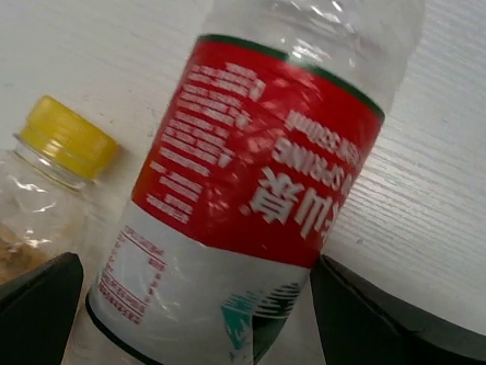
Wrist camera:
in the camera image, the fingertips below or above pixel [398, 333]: above
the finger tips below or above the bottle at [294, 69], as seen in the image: below
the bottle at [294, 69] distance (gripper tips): 7.3 cm
